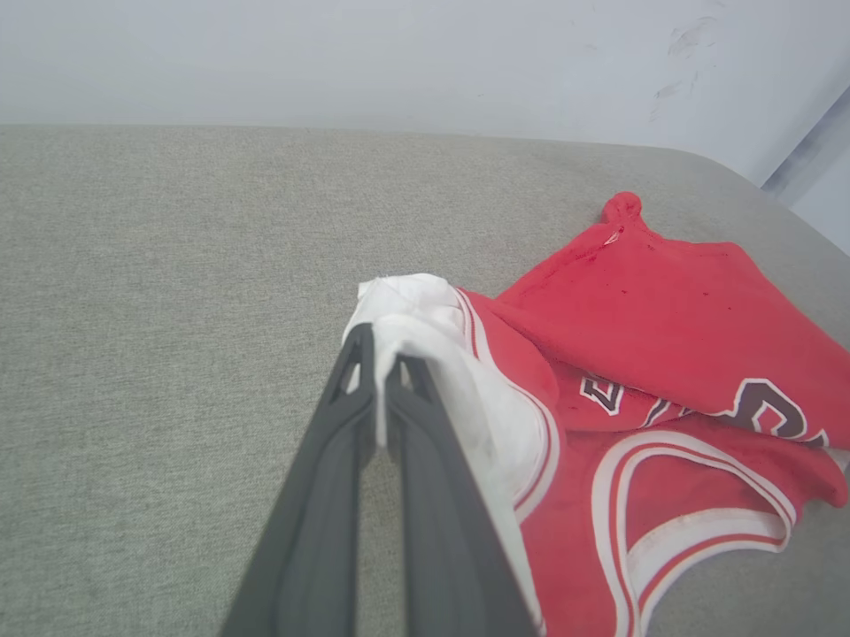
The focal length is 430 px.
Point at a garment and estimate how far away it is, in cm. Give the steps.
Position in the image: (648, 365)
Edge pixels: (584, 232), (748, 547)
Apparent size = √((748 - 584)² + (547 - 232)²) = 355 px
Physical size ≈ 23.0 cm
Depth = focal length · physical size / apparent size = 430 · 23.0 / 355 = 27.9 cm
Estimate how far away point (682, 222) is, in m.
0.430
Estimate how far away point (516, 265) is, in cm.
32.4
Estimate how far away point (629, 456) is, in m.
0.228
